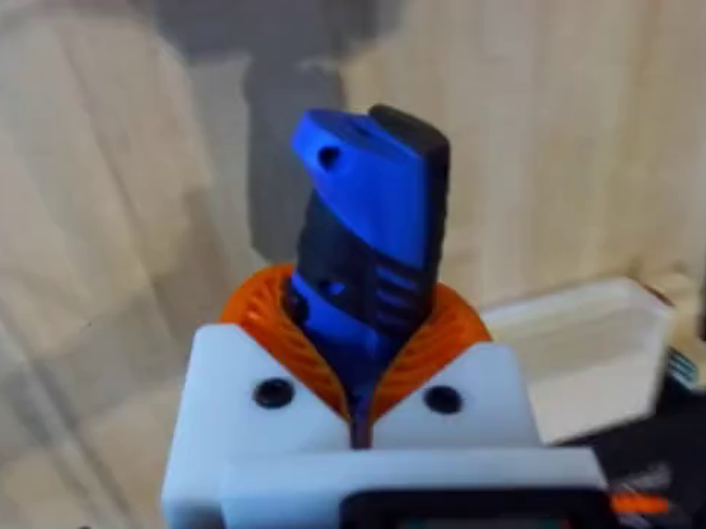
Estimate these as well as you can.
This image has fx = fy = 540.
The point at (294, 384) from the screwdriver seen at (368, 221), distance? [cm] Format: JSON
Answer:
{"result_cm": 5.2}
How far is the point at (489, 274) from the point at (43, 171)? [cm] Format: JSON
Answer:
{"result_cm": 30.6}
distance camera the screwdriver seen at (368, 221)
[cm] Format: JSON
Answer:
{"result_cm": 16.2}
What is the depth value of the point at (43, 171)? [cm] Format: JSON
Answer:
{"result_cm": 28.8}
camera to the point at (489, 274) distance pls
[cm] Format: JSON
Answer:
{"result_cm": 41.6}
Now determine: the point at (489, 163) or the point at (58, 243), which is farther from the camera? Format: JSON
Answer:
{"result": "point at (489, 163)"}
Is it the point at (294, 384) or the point at (266, 69) that's closer to the camera? Format: JSON
Answer:
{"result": "point at (294, 384)"}
need distance the point at (489, 163) to the point at (266, 69)
[cm] Format: JSON
Answer:
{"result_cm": 16.3}
